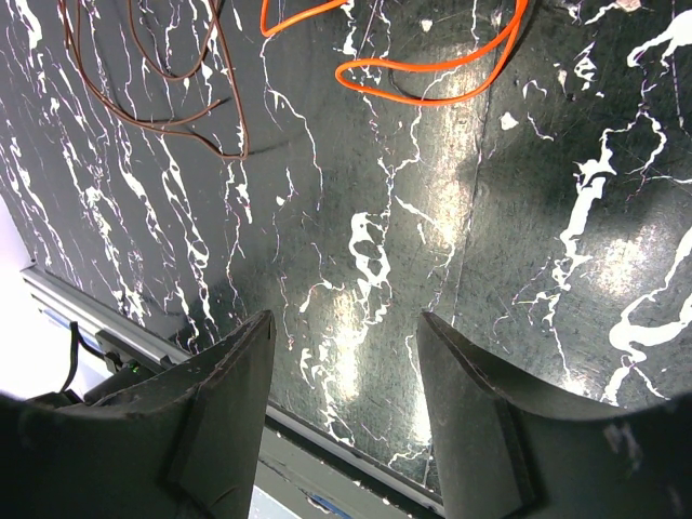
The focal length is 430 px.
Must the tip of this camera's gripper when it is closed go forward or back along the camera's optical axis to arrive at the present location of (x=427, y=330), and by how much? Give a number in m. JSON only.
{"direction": "back", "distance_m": 0.019}

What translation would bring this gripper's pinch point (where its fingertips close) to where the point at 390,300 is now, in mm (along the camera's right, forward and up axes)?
(24, 89, -1)

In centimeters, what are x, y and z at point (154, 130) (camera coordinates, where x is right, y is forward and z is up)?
(-13.5, 29.0, 9.2)

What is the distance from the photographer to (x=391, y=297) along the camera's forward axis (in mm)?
237

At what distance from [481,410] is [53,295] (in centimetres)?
68.3

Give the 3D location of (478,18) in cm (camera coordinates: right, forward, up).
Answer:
(4.6, 15.2, 8.9)

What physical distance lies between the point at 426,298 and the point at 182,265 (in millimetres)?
222

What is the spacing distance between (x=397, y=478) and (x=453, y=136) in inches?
10.19

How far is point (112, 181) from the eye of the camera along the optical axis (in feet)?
1.158

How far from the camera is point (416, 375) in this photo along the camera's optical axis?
0.254 m

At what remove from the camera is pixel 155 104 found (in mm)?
276

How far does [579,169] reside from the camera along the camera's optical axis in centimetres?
15.6

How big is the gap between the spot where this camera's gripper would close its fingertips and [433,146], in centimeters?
8.7

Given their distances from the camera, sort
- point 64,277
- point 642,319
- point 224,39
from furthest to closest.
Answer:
point 64,277 → point 224,39 → point 642,319

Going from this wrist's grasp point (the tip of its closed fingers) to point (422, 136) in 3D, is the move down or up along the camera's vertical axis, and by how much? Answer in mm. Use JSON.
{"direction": "up", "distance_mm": 75}

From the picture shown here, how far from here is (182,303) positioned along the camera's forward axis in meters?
0.383

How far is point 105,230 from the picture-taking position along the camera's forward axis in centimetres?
40.5

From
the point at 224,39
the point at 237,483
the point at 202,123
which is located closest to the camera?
the point at 237,483

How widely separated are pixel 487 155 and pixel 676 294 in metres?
0.088

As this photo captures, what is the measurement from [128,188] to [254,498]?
0.377 m

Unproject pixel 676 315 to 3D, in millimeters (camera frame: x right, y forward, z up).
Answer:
(124, 159, -19)

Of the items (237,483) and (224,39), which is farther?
(224,39)

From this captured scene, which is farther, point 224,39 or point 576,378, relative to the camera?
point 224,39

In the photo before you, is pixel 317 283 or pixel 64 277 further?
pixel 64 277

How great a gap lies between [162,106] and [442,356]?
0.253 metres

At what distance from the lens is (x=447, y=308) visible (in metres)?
0.218

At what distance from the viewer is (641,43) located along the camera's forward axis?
0.427 feet
